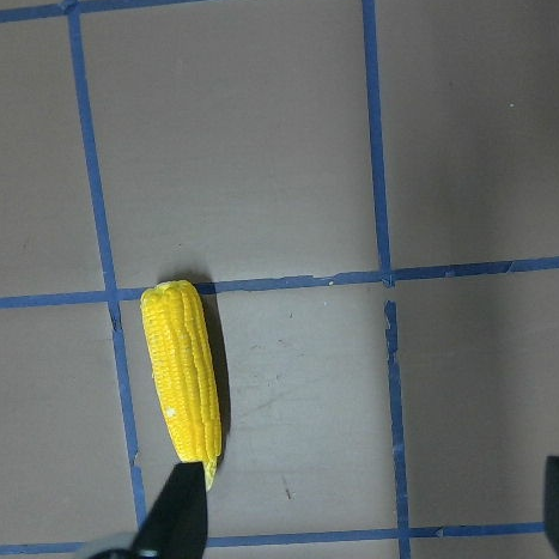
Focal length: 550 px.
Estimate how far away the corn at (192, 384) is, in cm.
43.6
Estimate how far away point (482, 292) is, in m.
0.477
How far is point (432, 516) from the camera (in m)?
0.511
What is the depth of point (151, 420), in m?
0.511
